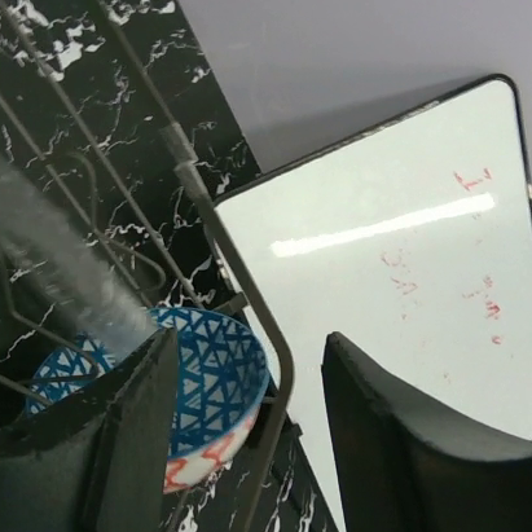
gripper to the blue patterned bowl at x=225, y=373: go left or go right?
left

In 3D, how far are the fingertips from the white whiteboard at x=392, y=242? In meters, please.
about 0.324 meters

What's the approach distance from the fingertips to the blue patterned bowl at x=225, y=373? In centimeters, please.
about 4.9 centimeters

